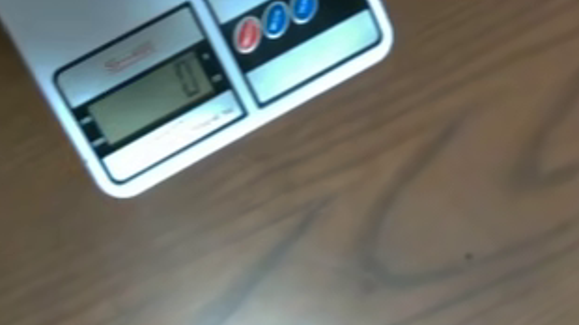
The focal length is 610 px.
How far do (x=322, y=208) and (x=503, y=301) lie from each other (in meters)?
0.11

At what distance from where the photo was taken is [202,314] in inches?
11.25

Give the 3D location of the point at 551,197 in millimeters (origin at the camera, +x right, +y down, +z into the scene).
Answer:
(136, 19, 324)

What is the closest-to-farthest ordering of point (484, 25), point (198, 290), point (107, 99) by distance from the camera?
point (107, 99)
point (198, 290)
point (484, 25)

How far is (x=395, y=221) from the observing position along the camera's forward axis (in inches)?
12.08

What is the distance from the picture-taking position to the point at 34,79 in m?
0.26

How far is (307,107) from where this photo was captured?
0.30 meters

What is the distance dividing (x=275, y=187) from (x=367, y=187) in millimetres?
46

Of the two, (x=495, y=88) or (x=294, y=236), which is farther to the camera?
(x=495, y=88)

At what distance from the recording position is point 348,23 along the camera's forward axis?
0.29 meters

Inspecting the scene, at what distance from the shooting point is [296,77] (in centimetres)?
28.2

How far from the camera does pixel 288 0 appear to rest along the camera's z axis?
27.8 centimetres

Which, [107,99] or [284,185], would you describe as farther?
[284,185]

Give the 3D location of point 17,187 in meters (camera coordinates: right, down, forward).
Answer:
(-0.125, 0.011, 0.271)

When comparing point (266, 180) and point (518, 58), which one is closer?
point (266, 180)

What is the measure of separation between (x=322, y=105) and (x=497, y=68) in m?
0.09

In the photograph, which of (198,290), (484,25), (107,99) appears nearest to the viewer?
(107,99)

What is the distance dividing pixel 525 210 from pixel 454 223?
1.55 inches

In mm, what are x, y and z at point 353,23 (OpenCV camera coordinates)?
(29, -63, 287)

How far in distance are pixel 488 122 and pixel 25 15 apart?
8.85 inches

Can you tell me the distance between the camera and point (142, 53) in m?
0.26

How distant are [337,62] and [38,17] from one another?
0.432 ft

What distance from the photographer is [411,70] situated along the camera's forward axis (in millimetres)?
311
